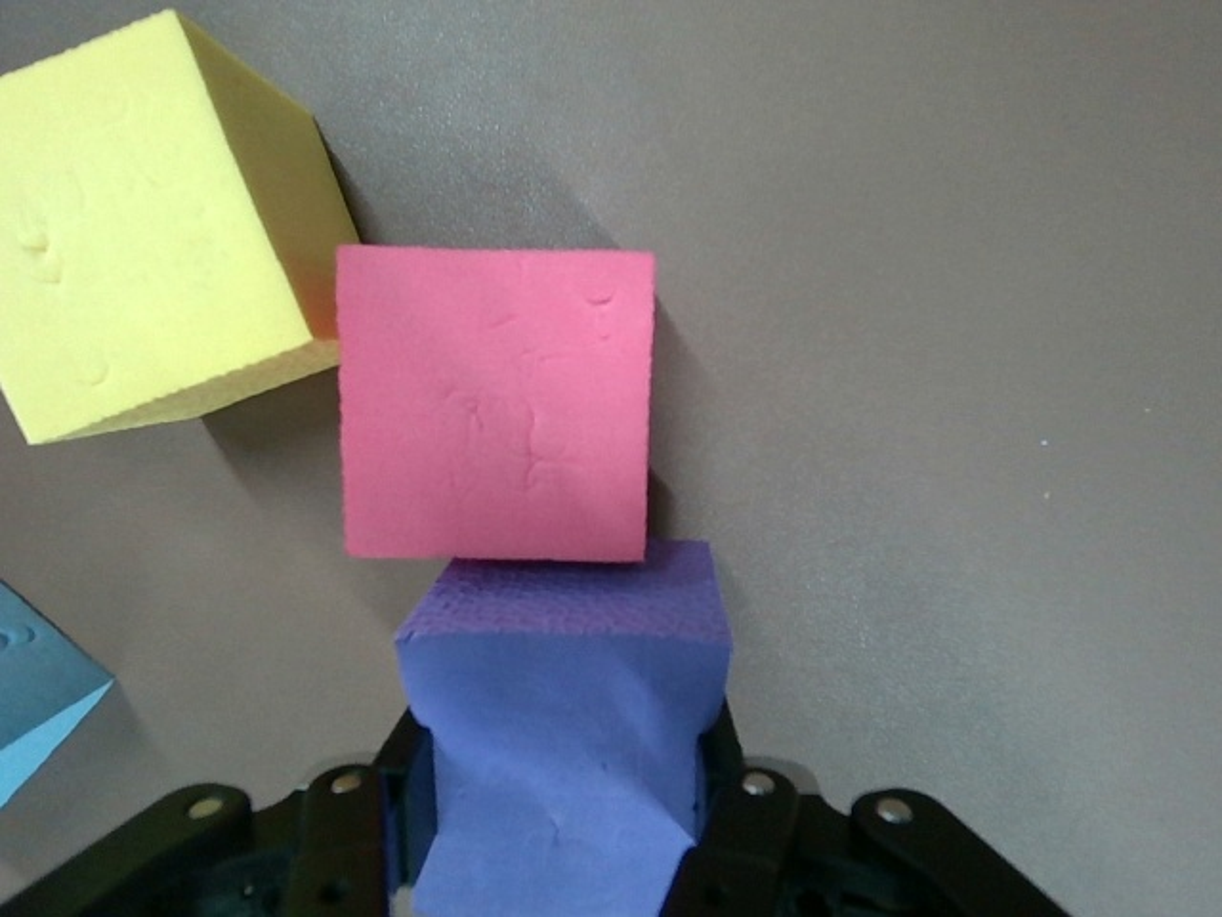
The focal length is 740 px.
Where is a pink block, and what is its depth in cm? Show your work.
Pixel: (493, 367)
Edge pixels: (490, 557), (496, 251)
Span in the image = √((496 - 490)² + (557 - 251)²) = 306 px
Actual span ≈ 5.8 cm
Distance from the camera = focal length × actual span / span in the image = 740 × 5.8 / 306 = 14.0 cm
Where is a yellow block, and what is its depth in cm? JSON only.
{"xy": [176, 220], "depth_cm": 13.5}
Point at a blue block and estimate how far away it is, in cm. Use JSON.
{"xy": [52, 682], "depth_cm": 19.7}
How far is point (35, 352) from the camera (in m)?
0.14
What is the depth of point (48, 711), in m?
0.19
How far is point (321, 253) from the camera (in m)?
0.16
